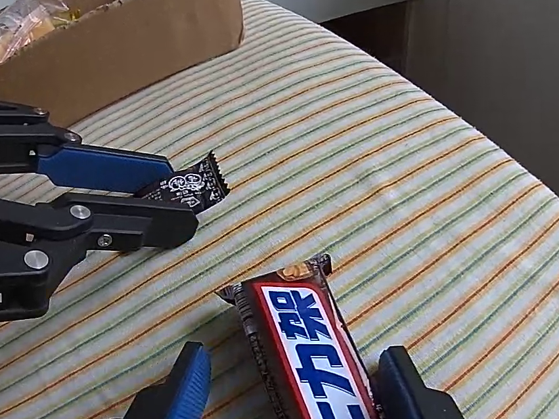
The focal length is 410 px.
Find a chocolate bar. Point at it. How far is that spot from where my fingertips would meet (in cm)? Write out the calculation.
Where the fingertips would meet: pixel (293, 363), depth ~ 12.9 cm
Chocolate bar: pixel (314, 377), depth ~ 10.2 cm
Ahead = object depth - fingertip depth = 10.2 - 12.9 = -2.7 cm
Right of the fingertips ~ 0.5 cm
Down from the fingertips ~ -0.4 cm
Distance = sqrt(ahead**2 + right**2 + down**2) = sqrt((-2.7)**2 + 0.5**2 + (-0.4)**2) = 2.8 cm
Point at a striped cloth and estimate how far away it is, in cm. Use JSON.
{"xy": [457, 259], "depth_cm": 14.1}
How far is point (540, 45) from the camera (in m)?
0.41
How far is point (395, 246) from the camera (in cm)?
14.6
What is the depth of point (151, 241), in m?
0.14
